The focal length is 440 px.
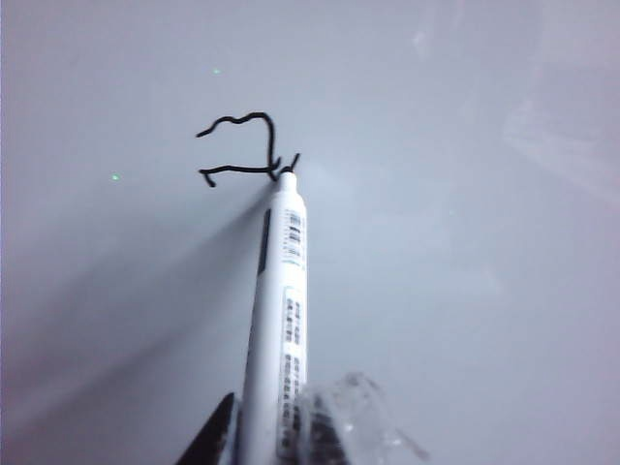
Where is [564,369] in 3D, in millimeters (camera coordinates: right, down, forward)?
(106, 59, 188)

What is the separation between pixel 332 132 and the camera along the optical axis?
0.546ft

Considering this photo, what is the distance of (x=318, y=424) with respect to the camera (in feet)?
0.27

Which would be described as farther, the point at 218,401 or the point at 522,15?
the point at 218,401

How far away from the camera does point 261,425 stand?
0.09 metres

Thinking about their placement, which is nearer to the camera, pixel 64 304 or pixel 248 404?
pixel 248 404

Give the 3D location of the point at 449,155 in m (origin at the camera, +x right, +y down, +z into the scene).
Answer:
(0.050, -0.028, 0.164)

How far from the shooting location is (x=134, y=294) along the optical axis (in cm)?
19.9

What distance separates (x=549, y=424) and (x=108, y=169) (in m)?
0.22

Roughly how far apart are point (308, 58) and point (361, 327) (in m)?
0.11

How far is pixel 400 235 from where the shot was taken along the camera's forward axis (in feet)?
0.58

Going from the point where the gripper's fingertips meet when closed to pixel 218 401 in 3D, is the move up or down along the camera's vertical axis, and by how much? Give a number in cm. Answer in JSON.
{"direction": "down", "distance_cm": 4.6}

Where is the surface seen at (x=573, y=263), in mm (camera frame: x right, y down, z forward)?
(100, 13, 172)

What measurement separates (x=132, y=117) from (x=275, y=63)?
61 millimetres

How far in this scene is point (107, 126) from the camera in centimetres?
17.6

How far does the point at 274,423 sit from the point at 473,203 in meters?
0.12

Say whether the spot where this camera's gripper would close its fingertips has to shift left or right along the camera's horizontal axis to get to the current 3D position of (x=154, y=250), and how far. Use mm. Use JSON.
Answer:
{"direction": "left", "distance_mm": 61}

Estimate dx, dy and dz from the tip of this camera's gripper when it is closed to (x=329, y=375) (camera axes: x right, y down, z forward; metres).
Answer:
(0.016, 0.030, 0.108)

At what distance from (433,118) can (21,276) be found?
19.1cm

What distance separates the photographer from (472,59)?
152 millimetres

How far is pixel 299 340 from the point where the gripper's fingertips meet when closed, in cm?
1.8

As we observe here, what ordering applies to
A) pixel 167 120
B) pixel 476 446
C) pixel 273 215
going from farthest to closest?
1. pixel 476 446
2. pixel 167 120
3. pixel 273 215

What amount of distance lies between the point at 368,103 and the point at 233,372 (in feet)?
0.45

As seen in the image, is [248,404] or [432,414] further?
[432,414]

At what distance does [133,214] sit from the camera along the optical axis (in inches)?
7.38

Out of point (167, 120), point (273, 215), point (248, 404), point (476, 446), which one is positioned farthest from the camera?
point (476, 446)

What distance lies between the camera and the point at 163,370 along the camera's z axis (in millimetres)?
211
